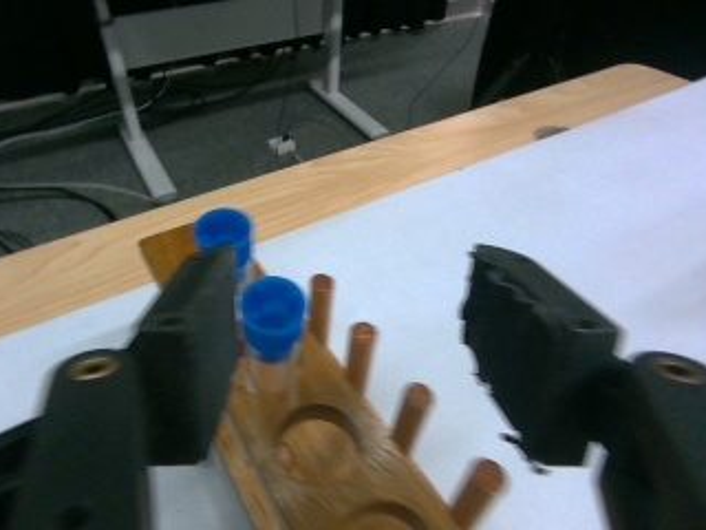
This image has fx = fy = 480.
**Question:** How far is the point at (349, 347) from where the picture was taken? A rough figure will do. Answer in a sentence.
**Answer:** The estimated depth of the point at (349, 347) from the camera is 0.17 m.

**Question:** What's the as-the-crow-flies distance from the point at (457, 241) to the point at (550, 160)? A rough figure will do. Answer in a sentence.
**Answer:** A straight line from the point at (457, 241) to the point at (550, 160) would be 0.14 m long.

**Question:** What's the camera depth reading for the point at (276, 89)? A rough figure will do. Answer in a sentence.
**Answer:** From where the picture was taken, the point at (276, 89) is about 1.92 m away.

